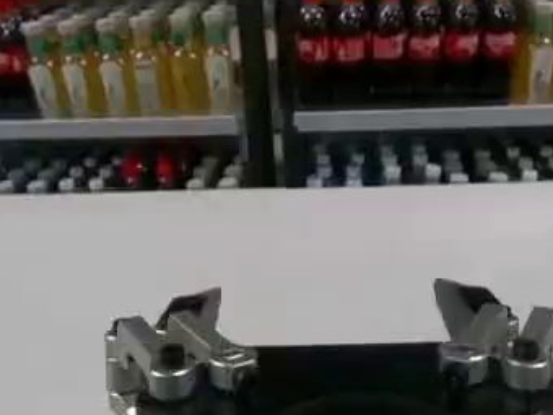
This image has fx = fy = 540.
distance camera to the surface at x=409, y=114: 40.4 inches
distance from camera to the surface at x=178, y=46: 42.4 inches
depth reading for the surface at x=490, y=18: 38.2 inches
distance from the surface at x=490, y=18 to the surface at x=409, y=114: 9.2 inches
distance from camera to the surface at x=117, y=56: 43.0 inches
